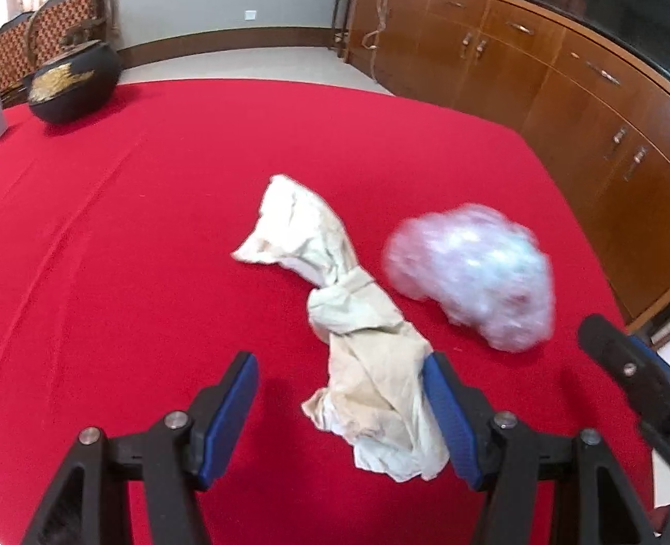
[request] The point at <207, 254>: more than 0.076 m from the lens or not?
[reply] yes
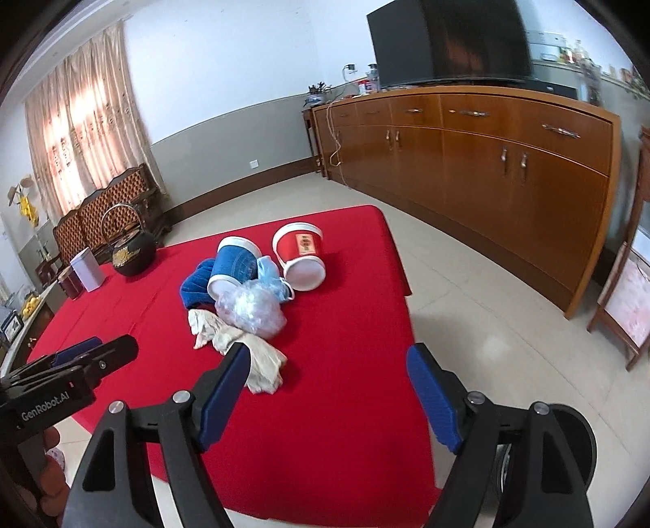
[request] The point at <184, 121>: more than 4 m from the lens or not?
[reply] no
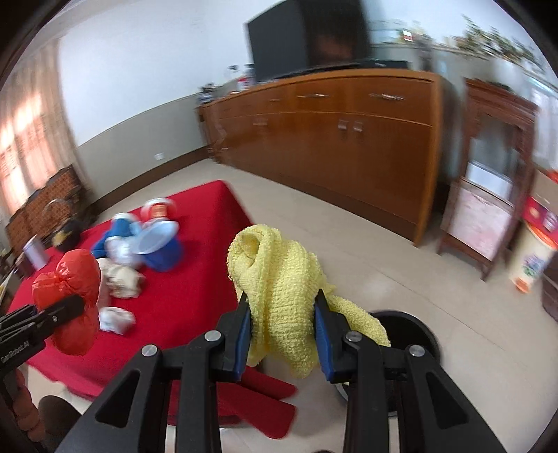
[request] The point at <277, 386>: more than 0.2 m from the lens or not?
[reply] yes
